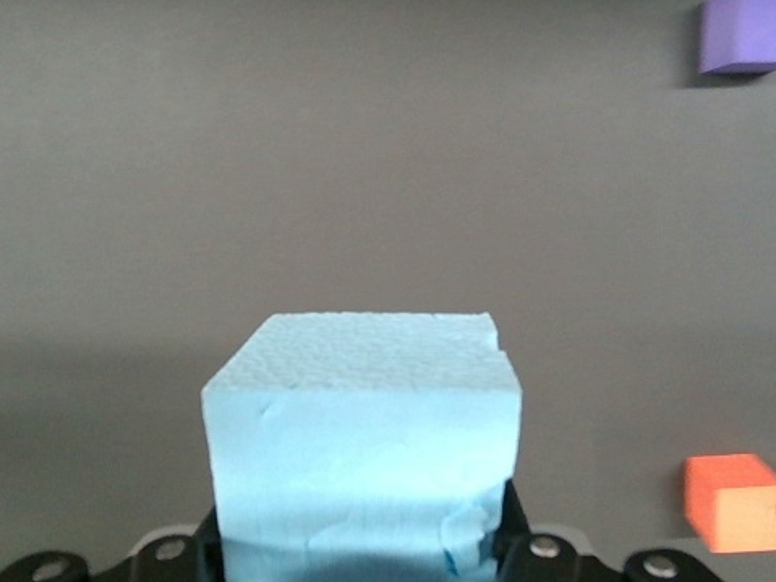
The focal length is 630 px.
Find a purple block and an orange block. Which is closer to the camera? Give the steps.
Purple block: pixel (763, 25), depth ≈ 47.4 cm
Orange block: pixel (734, 495), depth ≈ 54.1 cm
Compare the depths: 47.4 < 54.1
Closer to the camera: purple block
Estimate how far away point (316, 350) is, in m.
0.137
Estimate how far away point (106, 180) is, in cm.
57.1
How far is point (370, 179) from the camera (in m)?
0.563
